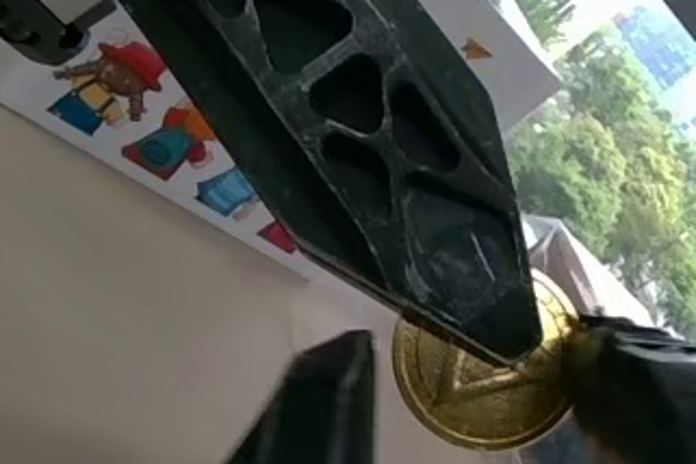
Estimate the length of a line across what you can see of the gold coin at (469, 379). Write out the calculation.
Actual size ≈ 1.9 cm
Edge pixels: (407, 403), (562, 346)
Size in pixels = sqrt((562 - 407)^2 + (403 - 346)^2) = 165 px
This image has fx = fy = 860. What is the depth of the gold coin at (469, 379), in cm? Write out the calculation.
Depth = focal length * actual size / size in pixels = 860 * 1.9 / 165 = 9.9 cm
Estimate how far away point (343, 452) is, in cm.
7.4
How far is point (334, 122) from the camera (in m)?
0.084
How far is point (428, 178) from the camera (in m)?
0.088
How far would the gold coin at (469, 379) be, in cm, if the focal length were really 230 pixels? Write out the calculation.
Depth = focal length * actual size / size in pixels = 230 * 1.9 / 165 = 2.6 cm
